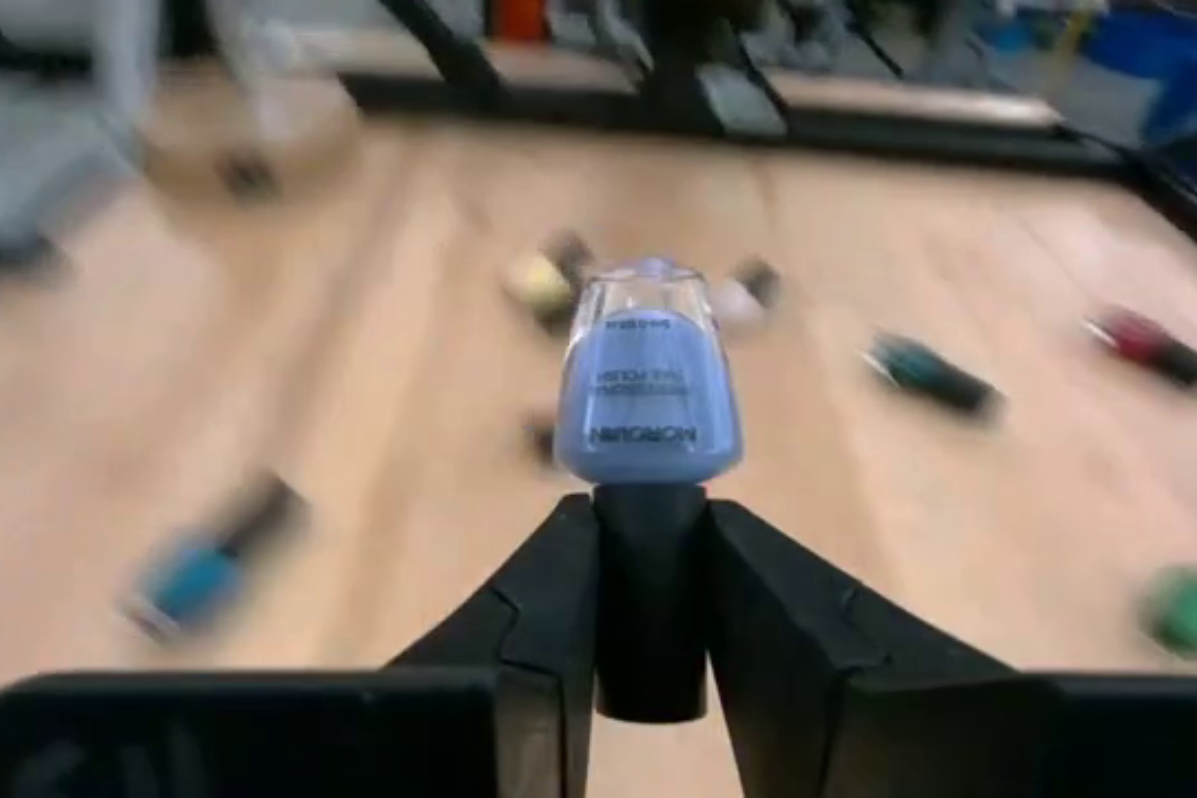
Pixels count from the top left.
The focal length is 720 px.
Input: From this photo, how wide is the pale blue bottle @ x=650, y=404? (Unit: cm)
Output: About 2.3 cm, judging by the image.
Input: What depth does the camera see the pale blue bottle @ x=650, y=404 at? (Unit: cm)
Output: Estimated at 9.5 cm.
